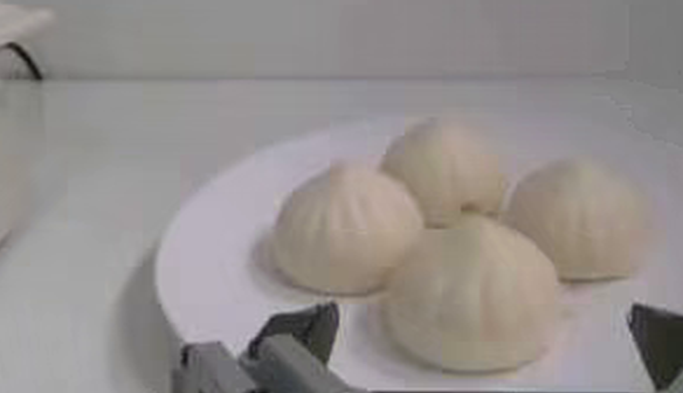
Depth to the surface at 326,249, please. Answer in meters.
Depth: 0.38 m.
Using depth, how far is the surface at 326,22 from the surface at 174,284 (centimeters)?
It comes to 39 cm.
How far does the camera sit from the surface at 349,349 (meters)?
Looks like 0.36 m.
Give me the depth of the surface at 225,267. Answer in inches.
The surface at 225,267 sits about 16 in away.
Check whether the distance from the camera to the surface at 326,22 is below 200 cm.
yes
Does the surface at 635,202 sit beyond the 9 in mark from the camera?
yes
